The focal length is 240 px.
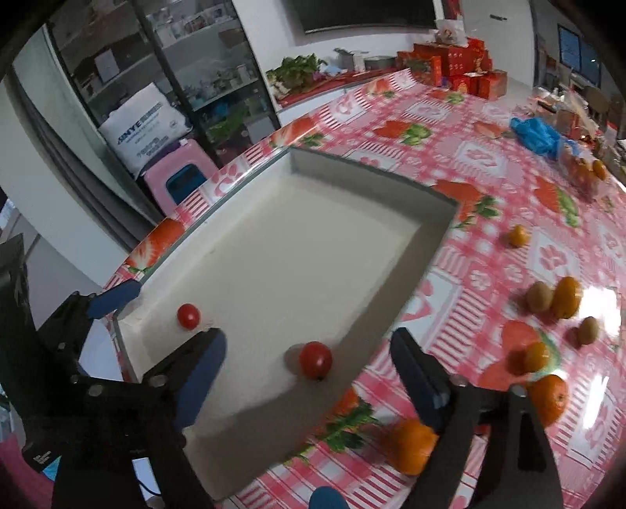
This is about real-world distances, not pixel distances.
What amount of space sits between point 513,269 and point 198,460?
12.25 inches

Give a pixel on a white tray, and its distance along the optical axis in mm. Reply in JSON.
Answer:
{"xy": [294, 254], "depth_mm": 218}

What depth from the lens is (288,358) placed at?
167mm

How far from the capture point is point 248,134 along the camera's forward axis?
129.7cm

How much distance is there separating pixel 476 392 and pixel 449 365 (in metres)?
0.087

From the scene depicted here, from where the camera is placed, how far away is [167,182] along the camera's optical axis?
87.0cm

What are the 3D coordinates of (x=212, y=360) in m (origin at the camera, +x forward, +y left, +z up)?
(0.092, 0.041, -0.040)

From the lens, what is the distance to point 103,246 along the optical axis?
81.9 cm

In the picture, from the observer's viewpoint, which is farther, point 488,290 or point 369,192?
point 369,192

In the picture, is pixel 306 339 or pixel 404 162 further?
pixel 404 162

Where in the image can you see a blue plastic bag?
[536, 135]

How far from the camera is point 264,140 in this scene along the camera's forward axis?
0.291 metres

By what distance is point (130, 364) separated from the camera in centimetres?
15.5

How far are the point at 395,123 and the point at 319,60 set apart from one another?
5.081 ft

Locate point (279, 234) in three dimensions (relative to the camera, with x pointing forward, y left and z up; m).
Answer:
(0.237, 0.027, 0.033)

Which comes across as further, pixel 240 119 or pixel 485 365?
pixel 240 119

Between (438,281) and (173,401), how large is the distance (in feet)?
0.621

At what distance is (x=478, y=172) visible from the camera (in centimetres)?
22.7

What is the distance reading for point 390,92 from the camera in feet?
1.276
